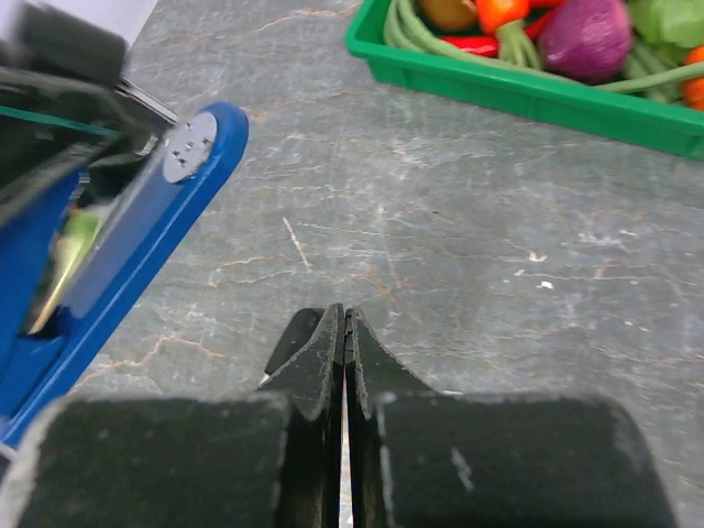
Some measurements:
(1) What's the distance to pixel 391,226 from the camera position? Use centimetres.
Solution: 40.7 cm.
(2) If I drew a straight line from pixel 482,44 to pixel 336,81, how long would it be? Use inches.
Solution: 6.3 in.
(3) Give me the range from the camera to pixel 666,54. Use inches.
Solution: 13.3 in.
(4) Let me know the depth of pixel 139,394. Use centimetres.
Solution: 43.2 cm.
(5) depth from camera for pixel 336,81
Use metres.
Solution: 0.476 m.
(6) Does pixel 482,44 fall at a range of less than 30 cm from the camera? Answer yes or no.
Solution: No.
